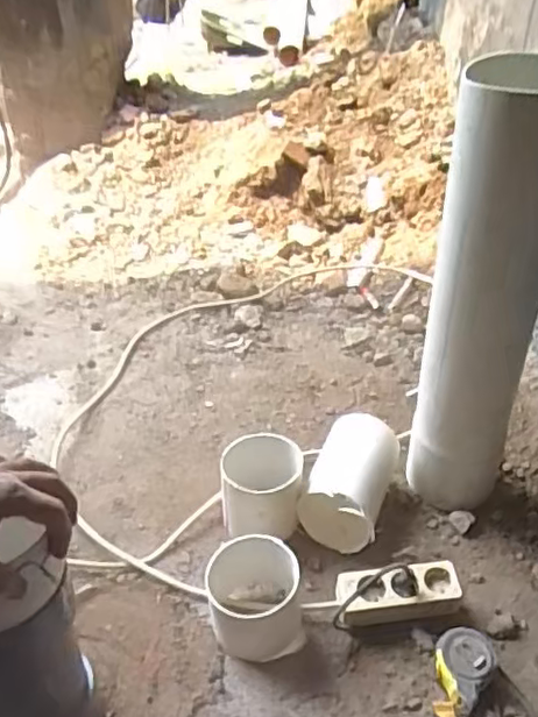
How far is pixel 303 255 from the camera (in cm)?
183.8

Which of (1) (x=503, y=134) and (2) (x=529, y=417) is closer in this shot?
(1) (x=503, y=134)

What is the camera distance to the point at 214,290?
1.594 metres

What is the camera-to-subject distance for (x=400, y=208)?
1806mm

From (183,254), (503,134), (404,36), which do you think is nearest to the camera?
(503,134)

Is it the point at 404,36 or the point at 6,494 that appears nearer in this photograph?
the point at 6,494

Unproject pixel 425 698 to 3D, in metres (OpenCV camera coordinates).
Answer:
(0.189, 0.410, 0.817)

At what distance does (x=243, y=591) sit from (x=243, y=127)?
1.586 m

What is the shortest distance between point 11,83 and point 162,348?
1273mm

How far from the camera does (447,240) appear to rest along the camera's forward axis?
0.835 m

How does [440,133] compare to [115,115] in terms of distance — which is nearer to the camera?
[440,133]

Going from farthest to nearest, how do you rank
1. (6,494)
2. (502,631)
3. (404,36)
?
(404,36), (502,631), (6,494)

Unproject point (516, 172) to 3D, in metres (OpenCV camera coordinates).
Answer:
(0.270, -0.203, 0.733)

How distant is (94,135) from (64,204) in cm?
39.2

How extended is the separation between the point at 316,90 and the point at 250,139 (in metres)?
0.250

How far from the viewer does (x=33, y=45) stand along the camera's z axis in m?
2.279

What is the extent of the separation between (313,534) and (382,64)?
1.526m

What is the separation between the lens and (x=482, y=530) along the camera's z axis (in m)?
1.052

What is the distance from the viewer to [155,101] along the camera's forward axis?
231.9cm

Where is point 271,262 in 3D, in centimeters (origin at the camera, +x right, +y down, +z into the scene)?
(1.1, -24.6, 177.8)

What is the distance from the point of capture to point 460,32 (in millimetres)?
1803

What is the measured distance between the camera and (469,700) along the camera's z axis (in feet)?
2.578

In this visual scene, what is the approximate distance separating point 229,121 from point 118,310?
0.897 meters
